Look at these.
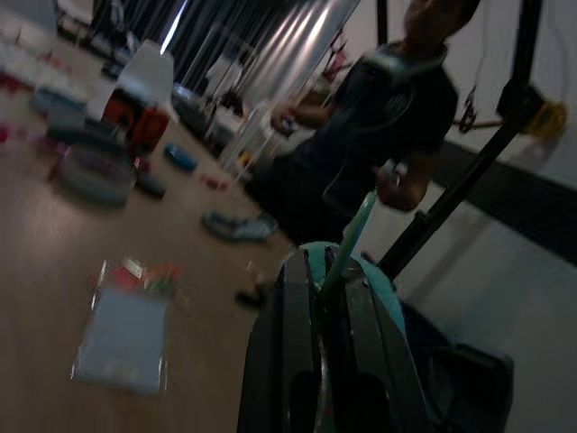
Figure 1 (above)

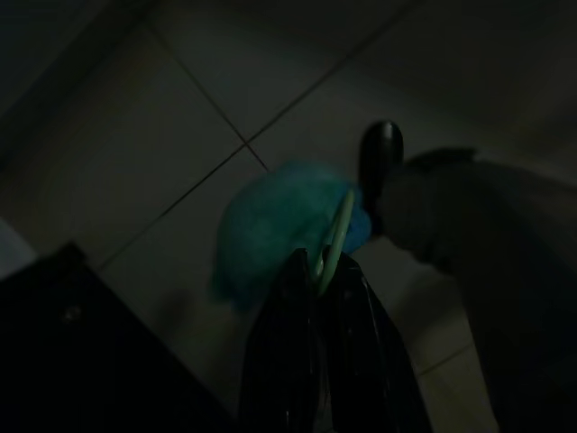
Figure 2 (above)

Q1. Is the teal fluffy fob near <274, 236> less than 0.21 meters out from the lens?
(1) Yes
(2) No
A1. 1

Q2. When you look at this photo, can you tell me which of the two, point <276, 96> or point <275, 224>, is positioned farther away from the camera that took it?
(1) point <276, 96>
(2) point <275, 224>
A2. 1

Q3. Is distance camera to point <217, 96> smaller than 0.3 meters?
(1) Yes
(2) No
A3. 2

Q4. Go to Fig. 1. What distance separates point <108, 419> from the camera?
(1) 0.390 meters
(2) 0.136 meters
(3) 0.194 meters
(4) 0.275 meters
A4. 3

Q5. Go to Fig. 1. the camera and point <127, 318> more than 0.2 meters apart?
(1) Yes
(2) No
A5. 1

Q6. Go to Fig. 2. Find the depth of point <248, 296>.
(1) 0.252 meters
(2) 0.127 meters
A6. 2

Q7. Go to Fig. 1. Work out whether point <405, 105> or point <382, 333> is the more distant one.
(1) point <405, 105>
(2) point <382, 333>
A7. 1

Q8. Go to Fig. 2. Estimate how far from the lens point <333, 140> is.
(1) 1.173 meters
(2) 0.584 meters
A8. 2

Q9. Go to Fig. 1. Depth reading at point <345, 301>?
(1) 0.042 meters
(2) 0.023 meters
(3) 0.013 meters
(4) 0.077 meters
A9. 4

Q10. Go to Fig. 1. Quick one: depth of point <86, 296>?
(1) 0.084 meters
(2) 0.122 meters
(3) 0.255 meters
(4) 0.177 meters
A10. 3

